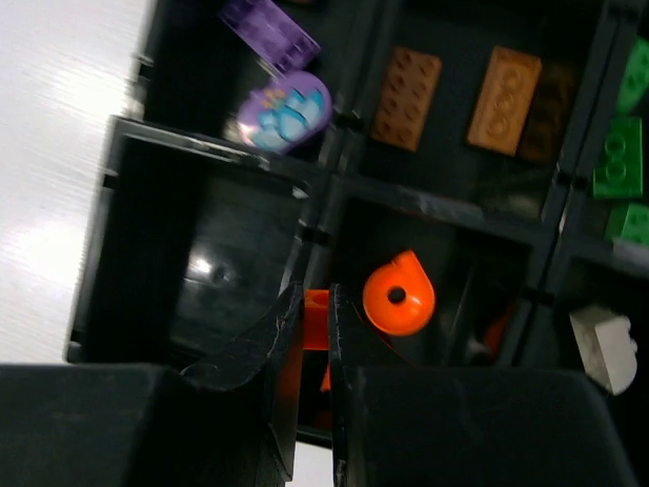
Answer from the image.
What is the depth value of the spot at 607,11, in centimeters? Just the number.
20.7
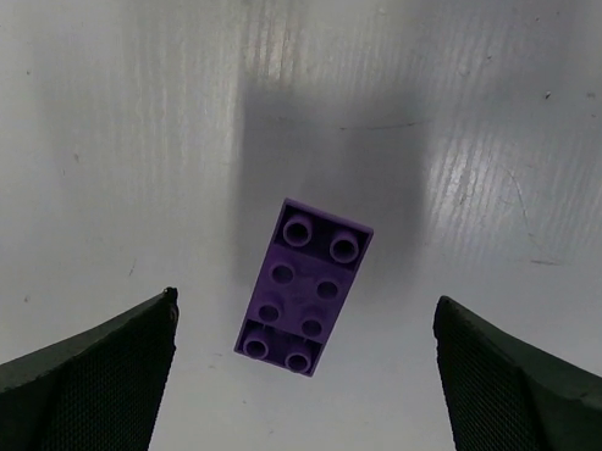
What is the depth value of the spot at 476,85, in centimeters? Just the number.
17.2
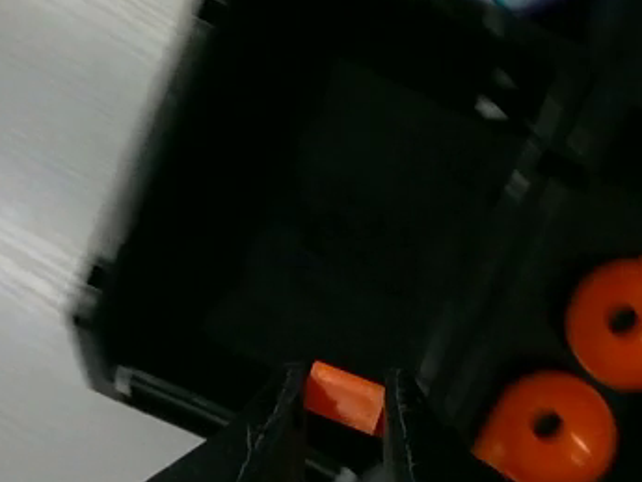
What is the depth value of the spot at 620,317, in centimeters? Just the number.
26.5
